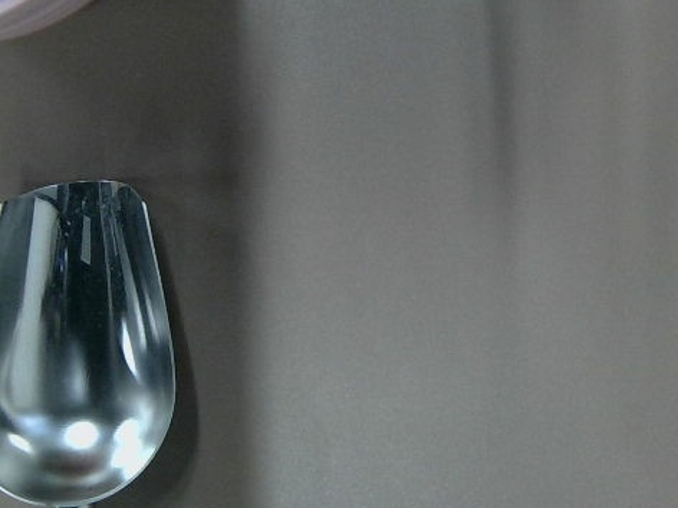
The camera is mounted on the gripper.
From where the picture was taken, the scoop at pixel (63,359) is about 30.2 centimeters away.
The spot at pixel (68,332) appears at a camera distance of 30.4 centimeters.
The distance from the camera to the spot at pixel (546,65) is 32.1 centimeters.
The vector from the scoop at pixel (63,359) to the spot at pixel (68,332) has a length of 1.3 centimeters.
